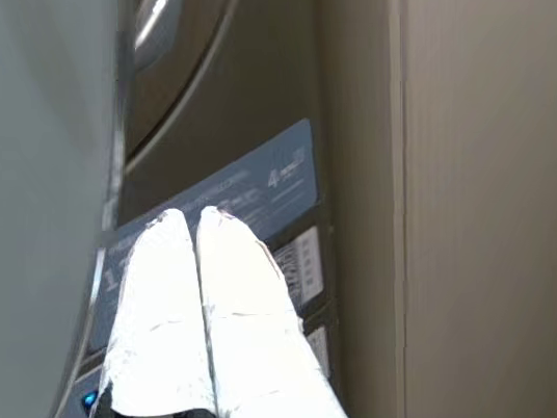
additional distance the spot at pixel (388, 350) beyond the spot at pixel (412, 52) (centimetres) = 21.8
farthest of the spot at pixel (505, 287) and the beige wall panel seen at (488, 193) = spot at pixel (505, 287)
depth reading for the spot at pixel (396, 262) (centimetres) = 85.6
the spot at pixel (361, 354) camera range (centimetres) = 92.9
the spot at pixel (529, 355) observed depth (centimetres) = 125.8
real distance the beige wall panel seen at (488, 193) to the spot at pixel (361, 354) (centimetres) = 26.3
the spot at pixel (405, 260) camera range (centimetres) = 87.1
